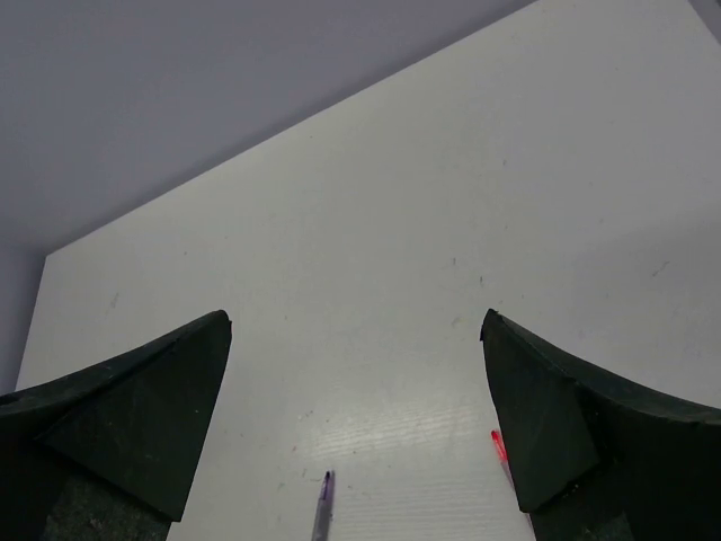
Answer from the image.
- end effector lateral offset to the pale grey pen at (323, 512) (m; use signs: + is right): -0.04
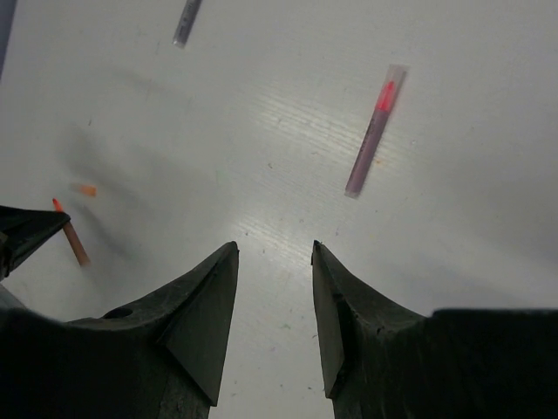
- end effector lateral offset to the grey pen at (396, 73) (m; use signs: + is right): 0.10
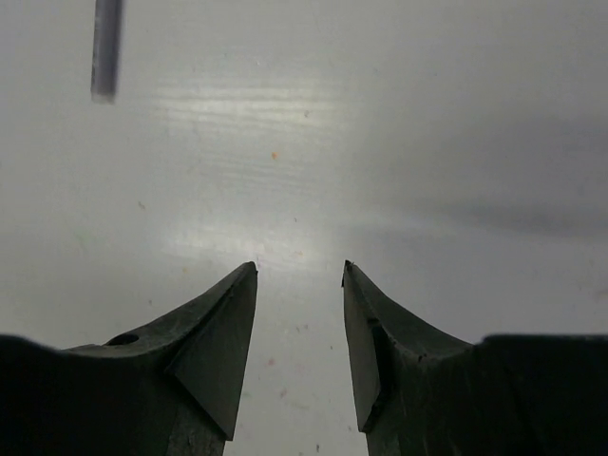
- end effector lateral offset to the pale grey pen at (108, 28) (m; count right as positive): -0.13
